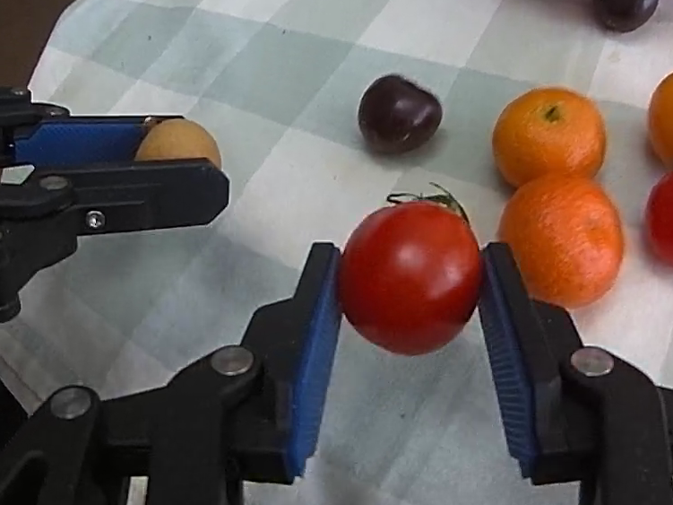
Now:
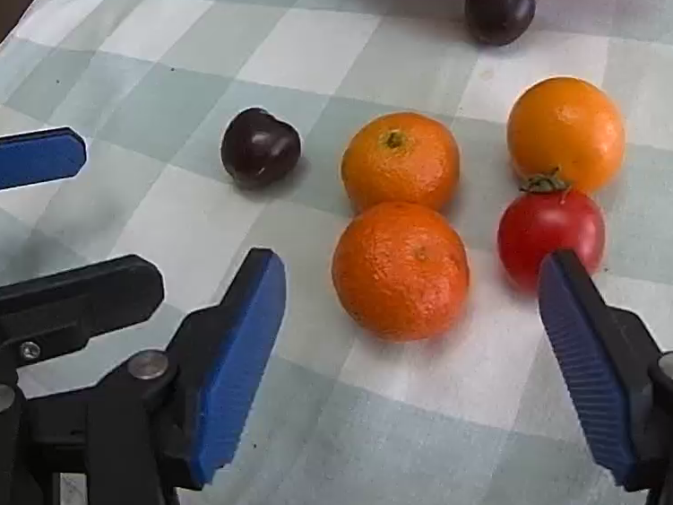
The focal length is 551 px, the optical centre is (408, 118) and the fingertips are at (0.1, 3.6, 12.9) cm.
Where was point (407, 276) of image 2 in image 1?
[582, 243]
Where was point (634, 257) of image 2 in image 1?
out of view
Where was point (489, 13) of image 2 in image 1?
[620, 0]
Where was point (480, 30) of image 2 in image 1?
[609, 15]
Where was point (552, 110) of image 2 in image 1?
out of view
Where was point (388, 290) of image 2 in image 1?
[565, 255]
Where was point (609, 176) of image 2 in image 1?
out of view
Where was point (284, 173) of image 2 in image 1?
[424, 141]
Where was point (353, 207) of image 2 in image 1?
[503, 177]
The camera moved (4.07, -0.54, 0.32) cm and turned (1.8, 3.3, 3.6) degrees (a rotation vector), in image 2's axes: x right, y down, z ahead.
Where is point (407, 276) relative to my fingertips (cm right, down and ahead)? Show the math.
In image 1: (582, 243)
Lens distortion: small
With the camera's turn undone = (582, 243) rotated by (-1.8, -3.3, -3.6) degrees = (557, 249)
Shift in x = 557 - 407 = 150 px
Pixels from centre = 557 - 408 = 149 px
Depth = (focal length * move right - pixels from centre * move ahead) / shift = (551 * 4.07 - 149 * 0.32) / 150 = (2242.57 - 47.68) / 150 = 2194.89 / 150 = 14.6 cm
Right of the camera = (x - centre x) * depth / focal length = (407 - 408) * 14.6 / 551 = 0.0 cm
Down from the camera = (y - centre y) * depth / focal length = (276 - 118) * 14.6 / 551 = 4.2 cm
From the fingertips = (right, down, depth) - fingertips = (0.0, 4.2, 14.6) - (0.1, 3.6, 12.9) = (-0.1, 0.6, 1.7) cm
Between the fingers? maybe
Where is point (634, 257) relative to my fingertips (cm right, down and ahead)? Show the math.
In image 1: out of view, so can't triangulate
Depth by eye ≈ 15.9 cm
Right of the camera ≈ 7.1 cm
Down from the camera ≈ 4.4 cm
From the fingertips = (right, down, depth) - fingertips = (7.1, 4.4, 15.9) - (0.1, 3.6, 12.9) = (7.0, 0.8, 3.0) cm
Between the fingers? no
